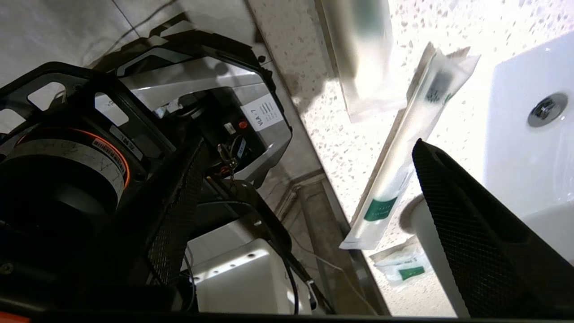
point (279, 64) observed depth:
18.1 cm
Distance (point (242, 258), point (279, 64)):
32.2 cm
depth to point (397, 134):
22.1 cm
more distant of point (163, 31) / point (363, 95):
point (163, 31)
more distant of point (408, 24) / point (242, 258):
point (242, 258)
